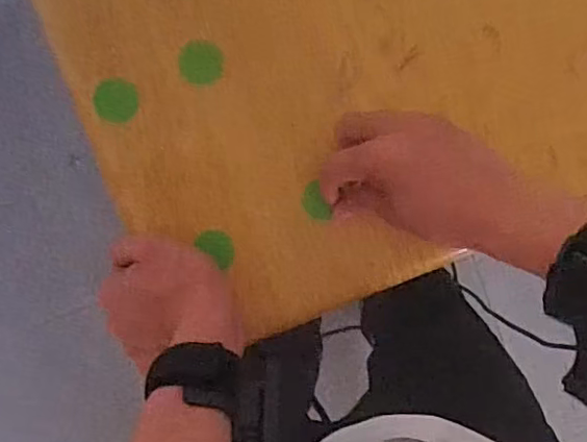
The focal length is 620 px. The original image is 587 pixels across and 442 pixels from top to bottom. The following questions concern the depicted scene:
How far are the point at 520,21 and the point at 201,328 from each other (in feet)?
1.007

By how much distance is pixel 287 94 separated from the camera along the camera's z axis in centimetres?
41.9

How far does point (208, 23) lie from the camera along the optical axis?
41.3 cm

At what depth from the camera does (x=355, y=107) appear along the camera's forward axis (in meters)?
0.424

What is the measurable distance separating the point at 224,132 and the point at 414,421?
0.237m

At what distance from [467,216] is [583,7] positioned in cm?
21.0

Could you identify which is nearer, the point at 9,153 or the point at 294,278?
the point at 294,278

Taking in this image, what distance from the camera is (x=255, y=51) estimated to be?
1.361 ft

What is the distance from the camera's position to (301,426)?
0.577 metres

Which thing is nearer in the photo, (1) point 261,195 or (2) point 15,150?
(1) point 261,195

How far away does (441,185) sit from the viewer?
348mm

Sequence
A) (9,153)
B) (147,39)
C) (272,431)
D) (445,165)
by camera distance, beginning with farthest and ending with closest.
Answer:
(9,153)
(272,431)
(147,39)
(445,165)

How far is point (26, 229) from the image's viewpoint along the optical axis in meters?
1.199

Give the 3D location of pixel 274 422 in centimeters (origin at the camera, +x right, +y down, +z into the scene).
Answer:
(-1.7, 18.0, 55.0)

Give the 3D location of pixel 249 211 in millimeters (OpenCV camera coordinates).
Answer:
(-30, -7, 419)

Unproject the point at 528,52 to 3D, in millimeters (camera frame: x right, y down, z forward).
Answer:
(168, -120, 440)

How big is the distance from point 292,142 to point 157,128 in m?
0.091

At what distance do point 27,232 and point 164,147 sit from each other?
35.53 inches

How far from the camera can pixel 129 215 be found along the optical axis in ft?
1.351

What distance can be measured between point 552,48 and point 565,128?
58mm

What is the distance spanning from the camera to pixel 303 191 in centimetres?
42.3

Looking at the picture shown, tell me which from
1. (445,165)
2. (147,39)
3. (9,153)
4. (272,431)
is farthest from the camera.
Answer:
(9,153)
